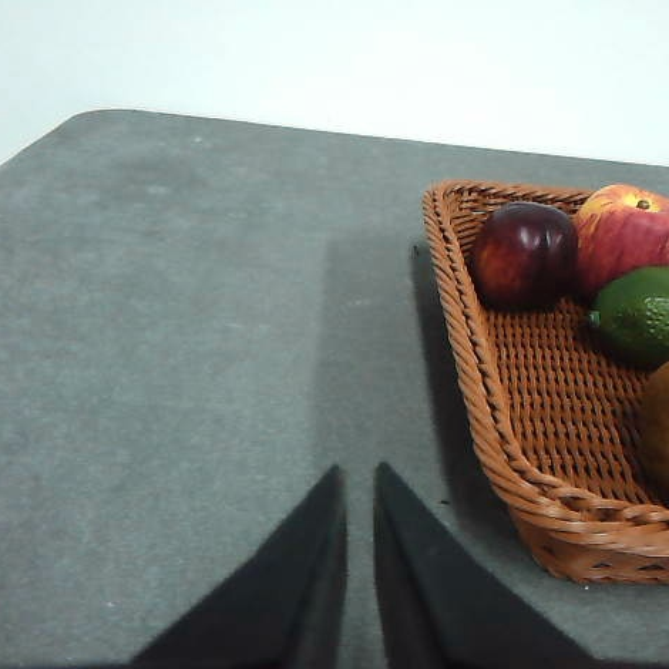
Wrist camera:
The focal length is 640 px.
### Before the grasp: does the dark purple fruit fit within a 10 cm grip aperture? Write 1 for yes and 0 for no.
1

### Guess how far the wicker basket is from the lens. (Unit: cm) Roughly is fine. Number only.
22

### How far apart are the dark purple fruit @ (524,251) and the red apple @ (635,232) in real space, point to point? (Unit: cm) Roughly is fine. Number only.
6

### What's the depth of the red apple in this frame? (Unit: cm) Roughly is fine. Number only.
37

